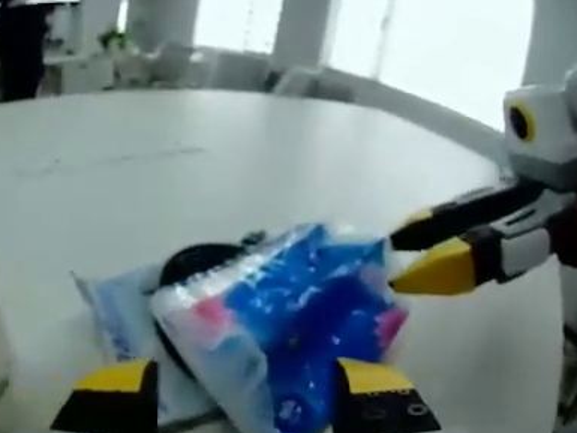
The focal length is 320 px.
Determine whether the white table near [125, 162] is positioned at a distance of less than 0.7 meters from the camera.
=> Yes
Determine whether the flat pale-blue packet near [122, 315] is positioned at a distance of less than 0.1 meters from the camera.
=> No
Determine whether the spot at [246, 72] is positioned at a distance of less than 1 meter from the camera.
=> No
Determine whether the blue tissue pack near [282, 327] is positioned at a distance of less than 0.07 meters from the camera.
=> No
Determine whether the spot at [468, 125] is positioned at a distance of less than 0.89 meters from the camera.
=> No
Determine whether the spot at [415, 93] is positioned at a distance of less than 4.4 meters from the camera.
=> Yes
